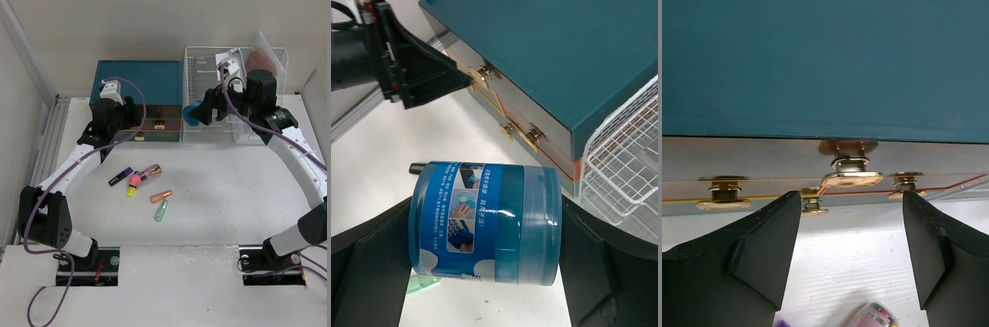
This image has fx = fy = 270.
my fingertips and the shiny gold handle at (851,178), less than 0.7 cm apart? Yes or no? No
